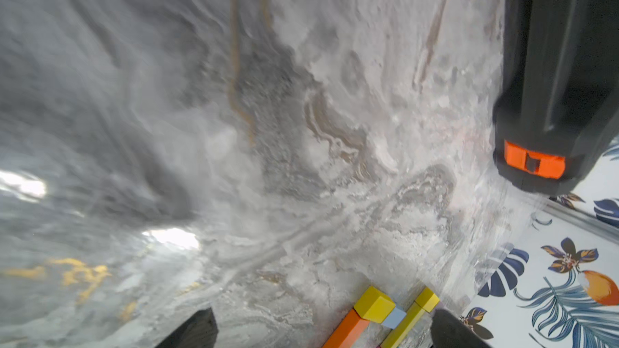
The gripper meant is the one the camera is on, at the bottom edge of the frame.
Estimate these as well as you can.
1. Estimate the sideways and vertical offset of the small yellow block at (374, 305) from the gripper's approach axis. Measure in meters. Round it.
Shift 0.06 meters right and 0.12 meters down.
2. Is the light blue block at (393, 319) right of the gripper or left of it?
The answer is right.
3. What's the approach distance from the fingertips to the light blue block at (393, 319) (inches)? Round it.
Roughly 6 inches ahead of the tips.
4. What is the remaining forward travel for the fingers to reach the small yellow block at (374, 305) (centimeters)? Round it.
Around 11 centimeters to go.
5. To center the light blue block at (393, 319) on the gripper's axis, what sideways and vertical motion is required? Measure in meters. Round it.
Move 0.09 meters right and 0.19 meters down.
